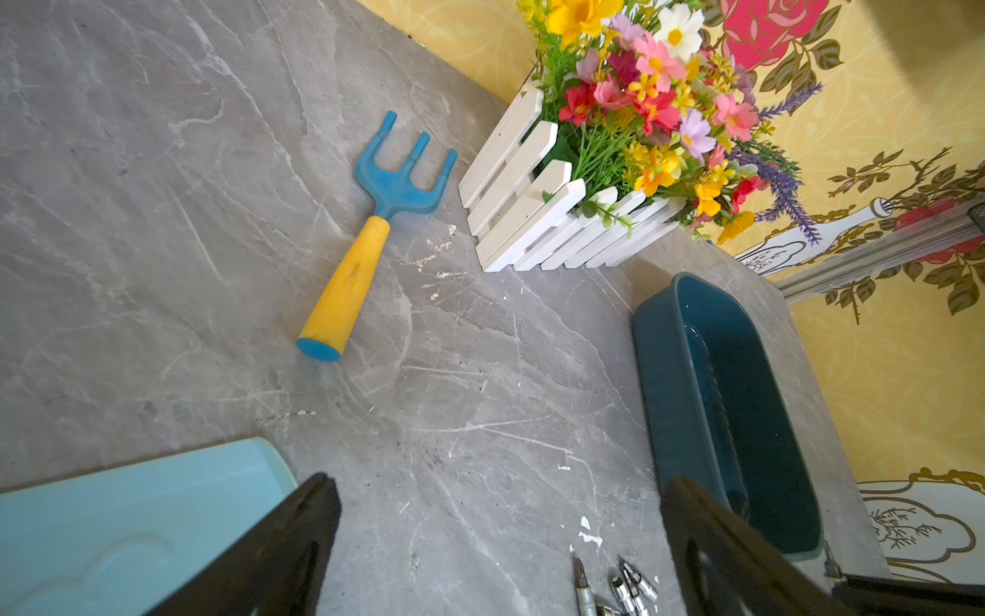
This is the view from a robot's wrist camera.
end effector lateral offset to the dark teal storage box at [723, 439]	right: 26.6 centimeters
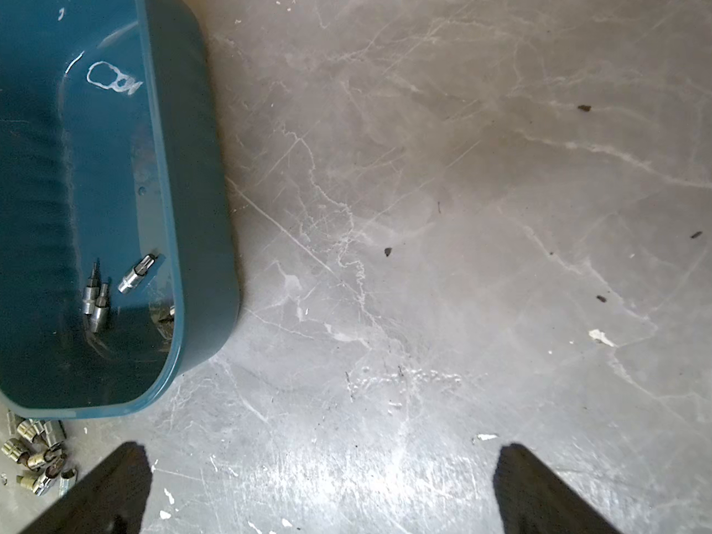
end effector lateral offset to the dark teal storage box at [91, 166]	left: 17.0 centimeters
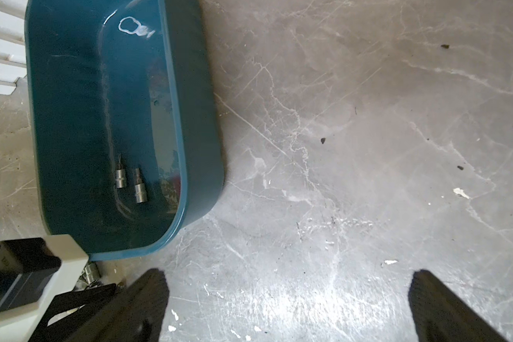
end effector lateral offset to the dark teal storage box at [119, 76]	left: 18.4 centimeters
